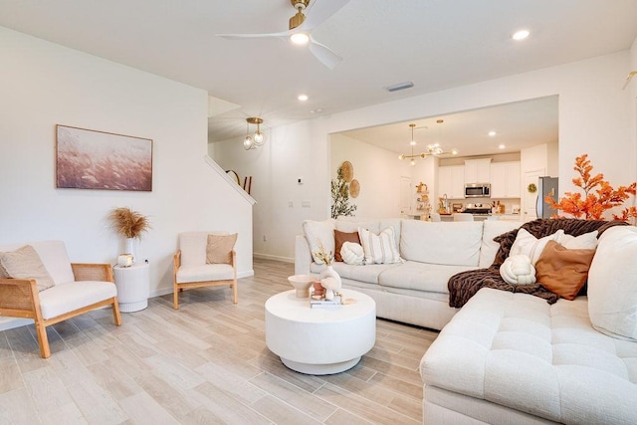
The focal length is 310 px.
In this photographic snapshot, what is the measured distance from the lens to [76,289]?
265 cm

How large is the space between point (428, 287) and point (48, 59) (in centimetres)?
440

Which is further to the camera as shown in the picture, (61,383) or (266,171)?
(266,171)

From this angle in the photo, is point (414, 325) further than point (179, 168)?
No

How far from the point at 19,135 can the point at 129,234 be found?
1348 mm

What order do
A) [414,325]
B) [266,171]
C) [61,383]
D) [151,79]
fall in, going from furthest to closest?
[266,171] → [151,79] → [414,325] → [61,383]

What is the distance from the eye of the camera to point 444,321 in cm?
270

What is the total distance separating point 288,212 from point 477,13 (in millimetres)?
4516

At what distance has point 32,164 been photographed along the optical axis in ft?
10.0

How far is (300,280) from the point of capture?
2.46 meters

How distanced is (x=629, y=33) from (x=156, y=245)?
555cm

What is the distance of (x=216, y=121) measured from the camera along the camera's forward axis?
238 inches

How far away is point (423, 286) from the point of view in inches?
111

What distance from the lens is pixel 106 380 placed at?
2.01 m

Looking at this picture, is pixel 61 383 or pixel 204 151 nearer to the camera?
pixel 61 383

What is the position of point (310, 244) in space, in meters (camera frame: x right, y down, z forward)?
(-0.10, 0.38, 3.63)

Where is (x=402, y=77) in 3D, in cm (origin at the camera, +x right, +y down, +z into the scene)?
(108, -175, 397)

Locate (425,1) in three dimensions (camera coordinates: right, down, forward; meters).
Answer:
(0.86, -1.70, 2.48)

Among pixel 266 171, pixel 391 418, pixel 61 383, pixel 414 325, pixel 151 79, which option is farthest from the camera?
pixel 266 171

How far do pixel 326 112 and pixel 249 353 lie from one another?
4.30m

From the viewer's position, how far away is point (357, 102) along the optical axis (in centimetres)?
493

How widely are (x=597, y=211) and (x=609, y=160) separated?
788mm

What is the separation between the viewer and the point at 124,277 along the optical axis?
3.28m
